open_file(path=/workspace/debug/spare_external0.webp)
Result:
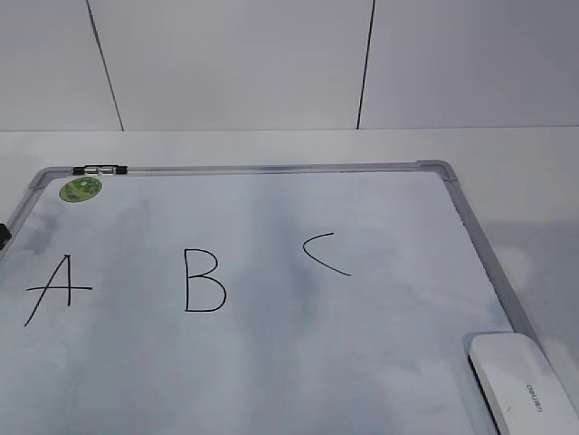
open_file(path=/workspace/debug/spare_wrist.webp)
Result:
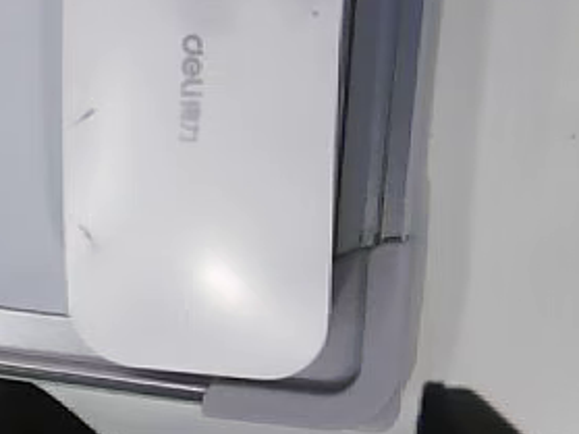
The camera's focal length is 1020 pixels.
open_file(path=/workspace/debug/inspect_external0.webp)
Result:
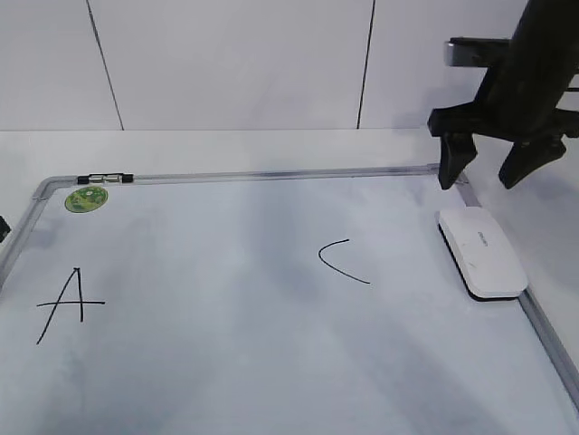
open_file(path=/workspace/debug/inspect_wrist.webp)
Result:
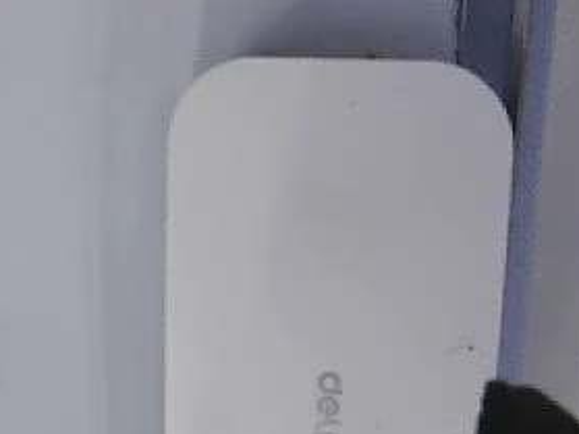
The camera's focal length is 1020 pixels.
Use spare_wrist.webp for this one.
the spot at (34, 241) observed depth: 26 cm
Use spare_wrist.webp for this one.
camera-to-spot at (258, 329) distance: 23 cm
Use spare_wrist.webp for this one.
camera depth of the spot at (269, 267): 22 cm
